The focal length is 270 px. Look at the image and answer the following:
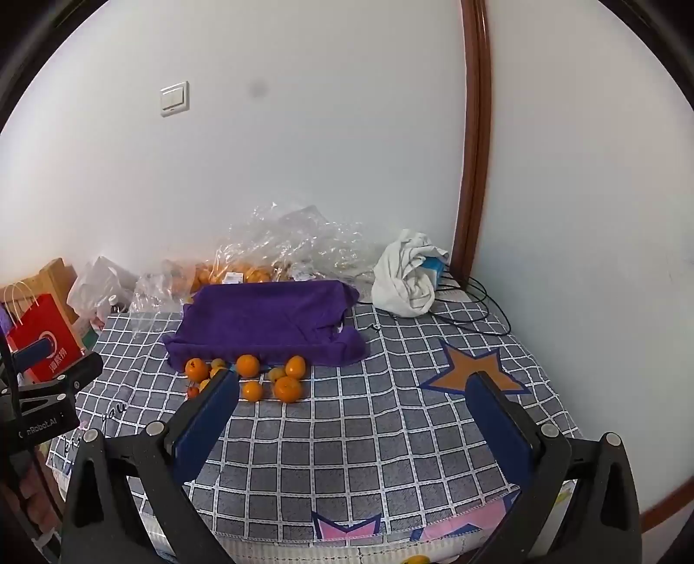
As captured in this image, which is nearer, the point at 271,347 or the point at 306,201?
the point at 271,347

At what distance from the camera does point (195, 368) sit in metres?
0.376

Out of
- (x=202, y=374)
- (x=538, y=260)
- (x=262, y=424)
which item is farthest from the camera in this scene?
(x=538, y=260)

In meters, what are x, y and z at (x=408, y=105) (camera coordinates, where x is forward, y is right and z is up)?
(0.550, 0.144, 0.491)

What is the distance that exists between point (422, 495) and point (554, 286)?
1.454 feet

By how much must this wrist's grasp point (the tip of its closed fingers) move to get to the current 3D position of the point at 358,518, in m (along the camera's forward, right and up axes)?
(0.103, 0.006, -0.222)

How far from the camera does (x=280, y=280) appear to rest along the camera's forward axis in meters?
0.619

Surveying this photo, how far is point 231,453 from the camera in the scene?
11.42 inches

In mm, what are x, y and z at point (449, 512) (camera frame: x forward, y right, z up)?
(226, 116, -258)

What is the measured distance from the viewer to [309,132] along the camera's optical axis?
567 millimetres

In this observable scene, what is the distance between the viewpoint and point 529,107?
37.4cm

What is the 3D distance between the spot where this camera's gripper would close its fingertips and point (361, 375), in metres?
0.306

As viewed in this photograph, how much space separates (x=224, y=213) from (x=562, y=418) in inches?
34.79

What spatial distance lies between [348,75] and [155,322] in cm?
75.2

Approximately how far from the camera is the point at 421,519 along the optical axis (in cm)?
22.2

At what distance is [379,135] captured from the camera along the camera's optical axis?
59.1cm

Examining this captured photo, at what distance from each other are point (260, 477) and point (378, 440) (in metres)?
0.164

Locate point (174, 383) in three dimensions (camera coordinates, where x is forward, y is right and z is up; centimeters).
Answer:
(37.3, -31.1, -15.3)

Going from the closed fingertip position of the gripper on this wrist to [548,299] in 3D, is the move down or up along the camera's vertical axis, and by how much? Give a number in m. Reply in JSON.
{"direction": "up", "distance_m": 0.030}

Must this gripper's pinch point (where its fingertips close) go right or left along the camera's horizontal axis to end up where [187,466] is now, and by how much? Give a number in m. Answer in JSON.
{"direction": "left", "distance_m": 0.054}

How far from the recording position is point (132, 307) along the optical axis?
0.486 meters

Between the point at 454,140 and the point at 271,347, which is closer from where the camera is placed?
the point at 271,347

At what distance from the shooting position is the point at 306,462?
291 millimetres

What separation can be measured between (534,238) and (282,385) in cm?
56.5

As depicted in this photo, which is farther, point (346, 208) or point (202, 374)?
point (346, 208)

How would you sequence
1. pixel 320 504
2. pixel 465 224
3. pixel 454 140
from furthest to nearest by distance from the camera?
pixel 465 224 → pixel 454 140 → pixel 320 504

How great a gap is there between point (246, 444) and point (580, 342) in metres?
0.574
